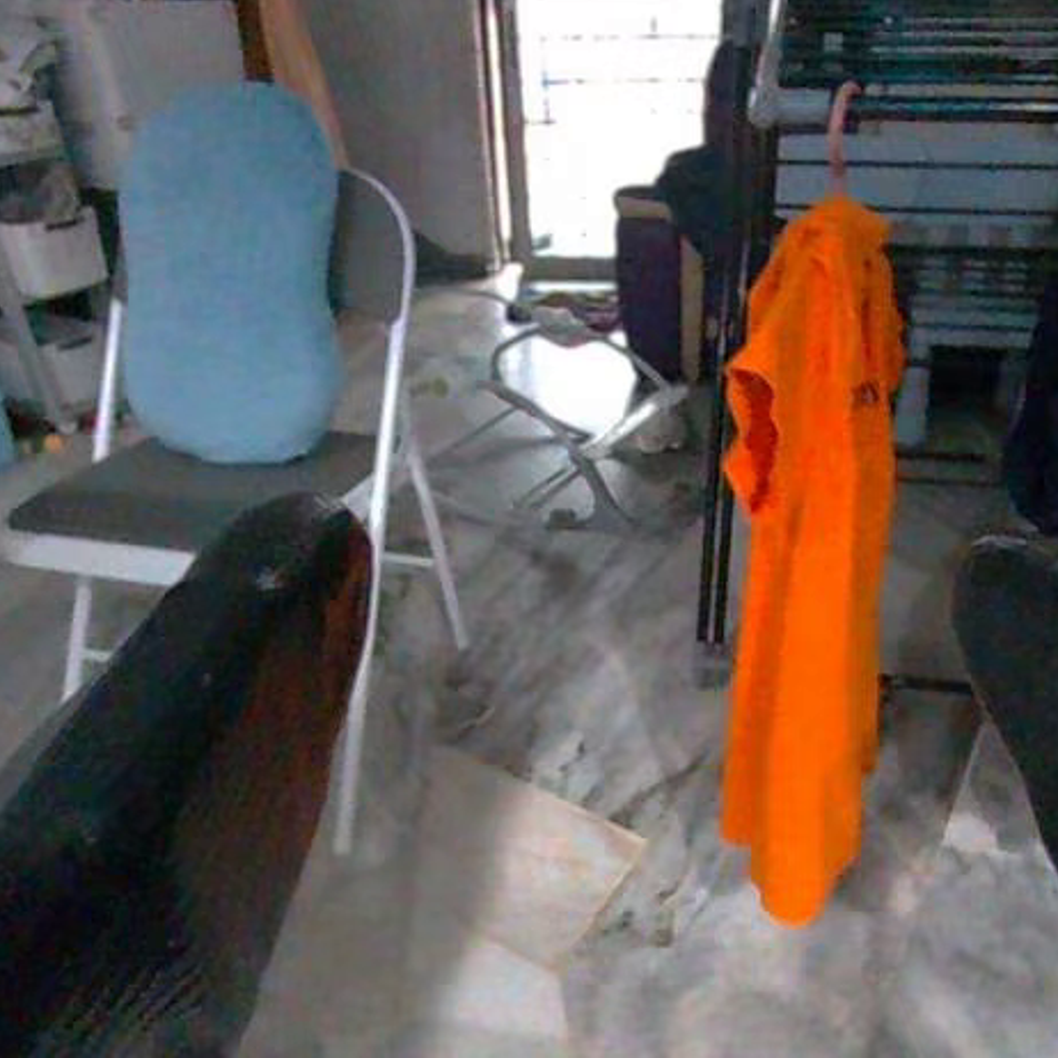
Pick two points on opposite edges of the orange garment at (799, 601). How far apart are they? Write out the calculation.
Real size ≈ 62.1 cm
Edge pixels: (777, 918), (827, 201)
Size in pixels = √((827 − 777)² + (918 − 201)²) = 719 px
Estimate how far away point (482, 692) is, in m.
1.319
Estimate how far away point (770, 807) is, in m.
0.818
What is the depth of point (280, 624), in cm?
7.4
